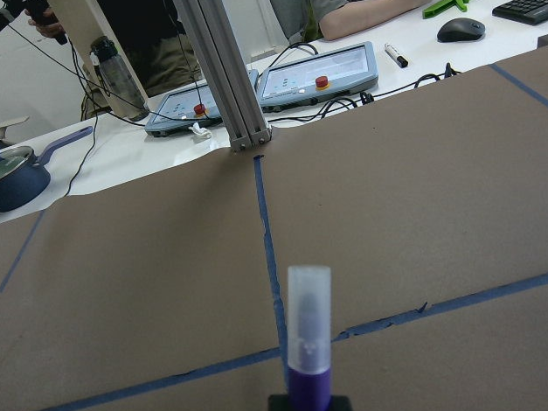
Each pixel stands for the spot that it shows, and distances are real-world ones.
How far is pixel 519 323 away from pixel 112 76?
1136 millimetres

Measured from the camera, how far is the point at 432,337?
344 mm

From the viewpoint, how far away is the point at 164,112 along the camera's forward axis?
1109 millimetres

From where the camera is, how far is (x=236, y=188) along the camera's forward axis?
59.8cm

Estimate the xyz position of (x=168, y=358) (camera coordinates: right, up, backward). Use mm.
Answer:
(-106, -154, -407)

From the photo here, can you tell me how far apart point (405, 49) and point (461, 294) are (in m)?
0.83

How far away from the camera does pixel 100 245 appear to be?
1.941ft

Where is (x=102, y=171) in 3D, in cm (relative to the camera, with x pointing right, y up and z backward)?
(-42.9, 8.4, -101.2)

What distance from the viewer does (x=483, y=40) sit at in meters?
0.94

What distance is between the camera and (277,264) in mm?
460

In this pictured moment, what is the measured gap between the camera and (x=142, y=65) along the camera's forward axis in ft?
4.77

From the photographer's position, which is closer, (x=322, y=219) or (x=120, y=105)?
(x=322, y=219)

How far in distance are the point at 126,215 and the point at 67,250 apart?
0.319 feet

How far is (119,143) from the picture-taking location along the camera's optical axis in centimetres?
111.3

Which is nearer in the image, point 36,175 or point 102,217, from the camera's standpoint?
point 102,217

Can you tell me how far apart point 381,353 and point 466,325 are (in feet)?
0.25

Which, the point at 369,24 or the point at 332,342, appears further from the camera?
the point at 369,24

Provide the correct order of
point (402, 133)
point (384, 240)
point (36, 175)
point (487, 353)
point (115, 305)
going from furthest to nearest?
point (36, 175) → point (402, 133) → point (115, 305) → point (384, 240) → point (487, 353)

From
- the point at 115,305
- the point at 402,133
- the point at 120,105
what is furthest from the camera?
the point at 120,105

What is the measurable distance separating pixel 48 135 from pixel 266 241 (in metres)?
1.15

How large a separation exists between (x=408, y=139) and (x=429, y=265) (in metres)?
0.23

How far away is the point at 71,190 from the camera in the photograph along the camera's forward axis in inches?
38.88

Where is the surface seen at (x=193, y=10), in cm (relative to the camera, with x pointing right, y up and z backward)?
(-10.6, 25.6, -53.0)
